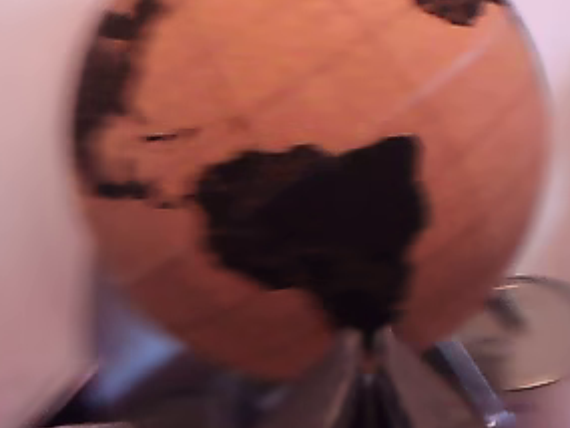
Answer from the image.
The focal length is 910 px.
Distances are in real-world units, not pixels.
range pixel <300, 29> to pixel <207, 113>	0.053 m
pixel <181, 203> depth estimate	0.389 m
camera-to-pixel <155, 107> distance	0.386 m
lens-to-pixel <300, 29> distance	0.378 m
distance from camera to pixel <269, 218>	0.386 m
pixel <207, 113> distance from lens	0.380 m
